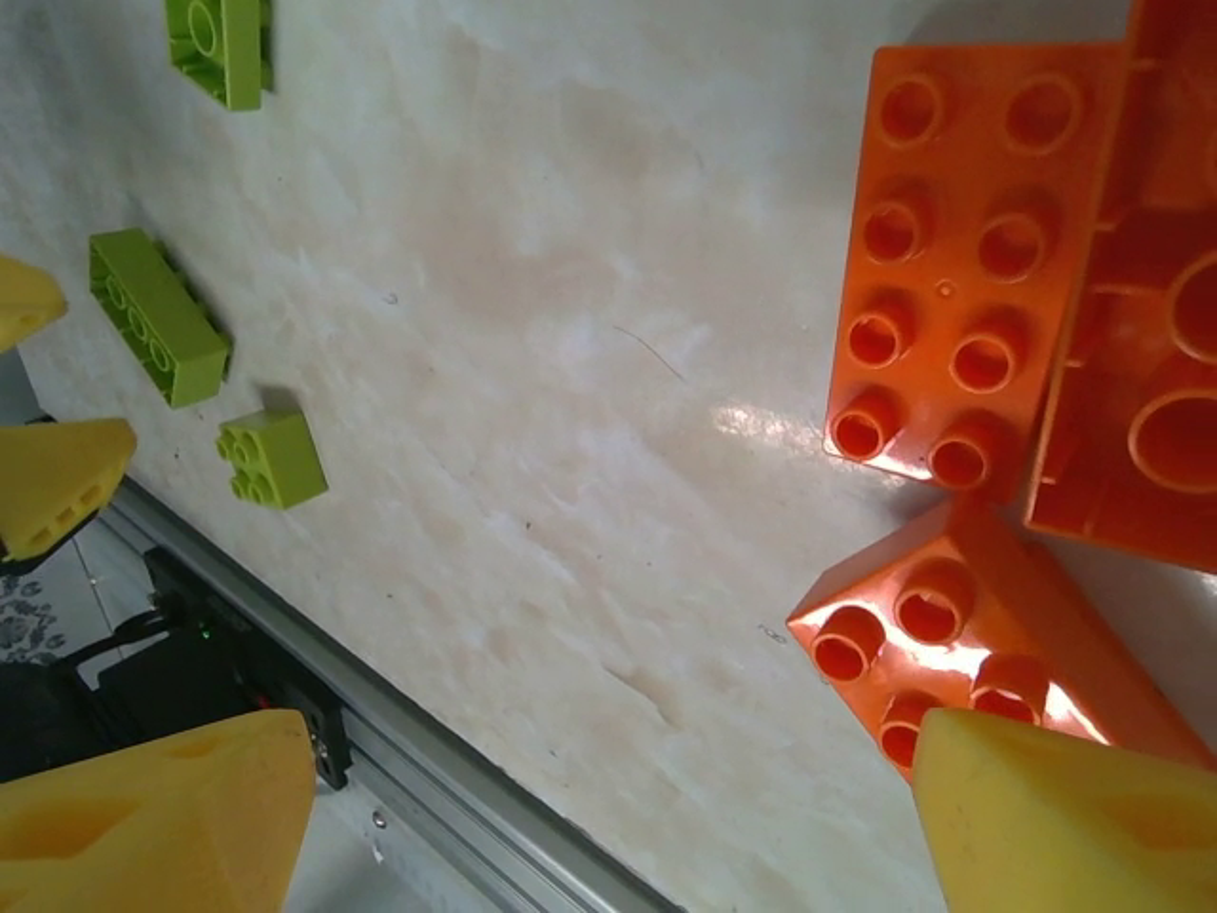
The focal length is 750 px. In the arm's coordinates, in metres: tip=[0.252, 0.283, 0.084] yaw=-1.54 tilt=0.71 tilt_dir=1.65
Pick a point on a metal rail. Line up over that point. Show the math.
Metal rail: pixel (383, 742)
Where the gripper would land: (859, 513)
Error right in the picture ≈ -0.204 m
Error up in the picture ≈ -0.207 m
Picture right, in the arm's axes = (cos(yaw), sin(yaw)) = (cos(-1.54), sin(-1.54)) = (0.031, -1.000)
Picture up, in the arm's axes = (-sin(yaw), cos(yaw)) = (1.000, 0.031)
Move = error right × picture right + error up × picture up = -0.204 × (0.031, -1.000) + (-0.207) × (1.000, 0.031) = (-0.213, 0.198) m
Target = tip + move = (0.252, 0.283) + (-0.213, 0.198) = (0.039, 0.481) m
Length of the move = √((-0.213)² + 0.198²) = 0.291 m
Lined up to begin with (within 0.02 m)? 0.291 ≥ 0.02, so no
